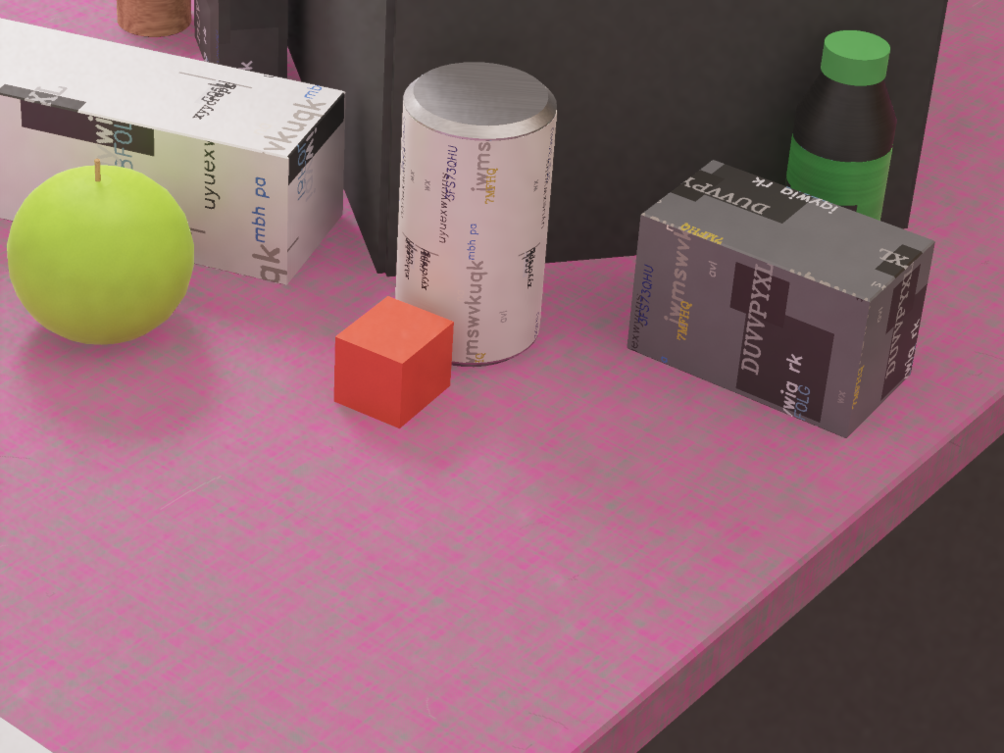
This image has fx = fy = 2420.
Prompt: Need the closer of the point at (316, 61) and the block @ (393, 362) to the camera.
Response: block @ (393, 362)

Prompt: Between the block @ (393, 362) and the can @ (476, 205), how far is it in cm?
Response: 7.6

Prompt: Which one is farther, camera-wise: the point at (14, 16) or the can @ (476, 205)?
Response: point at (14, 16)

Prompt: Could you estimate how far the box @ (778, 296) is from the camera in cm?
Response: 103.6

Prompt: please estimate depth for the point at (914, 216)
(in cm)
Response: 121.4

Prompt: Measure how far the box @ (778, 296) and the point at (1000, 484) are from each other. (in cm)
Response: 135.7

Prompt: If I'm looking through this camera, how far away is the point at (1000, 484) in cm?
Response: 233.6

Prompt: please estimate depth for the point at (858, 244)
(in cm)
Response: 104.7

